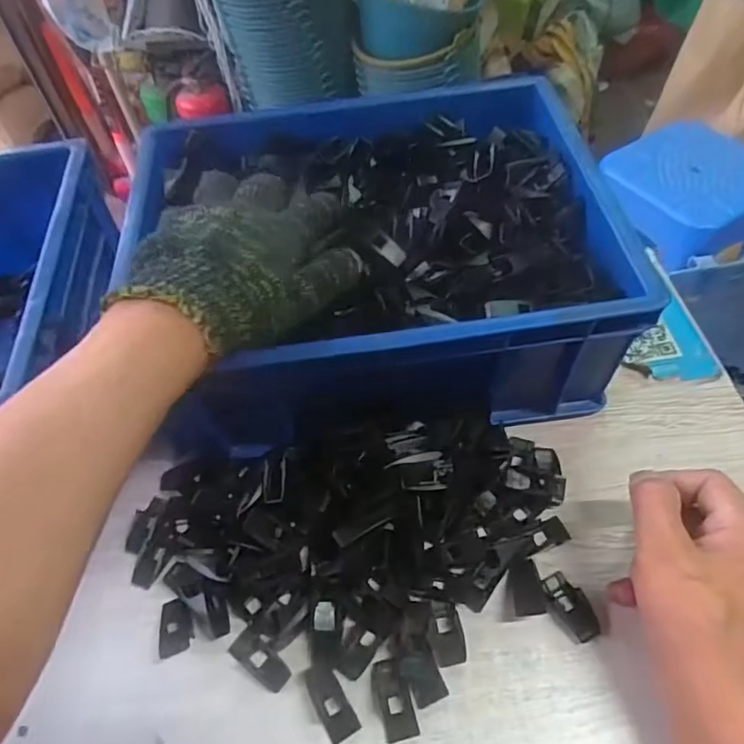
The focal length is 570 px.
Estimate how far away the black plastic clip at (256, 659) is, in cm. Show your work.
Opposite edges: (238, 636), (284, 685)
True size ≈ 4.1 cm
Apparent size = √((284 − 238)² + (685 − 636)²) = 67 px
Distance from the camera = focal length × true size / apparent size = 570 × 4.1 / 67 = 34.9 cm
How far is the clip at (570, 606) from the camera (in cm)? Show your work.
Opposite edges: (549, 575), (589, 640)
True size ≈ 4.7 cm
Apparent size = √((589 − 549)² + (640 − 575)²) = 76 px
Distance from the camera = focal length × true size / apparent size = 570 × 4.7 / 76 = 35.2 cm
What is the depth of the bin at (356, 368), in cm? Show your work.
Opposite edges: (110, 286), (625, 217)
True size ≈ 40.4 cm
Apparent size = √((625 − 110)² + (286 − 217)²) = 520 px
Distance from the camera = focal length × true size / apparent size = 570 × 40.4 / 520 = 44.3 cm
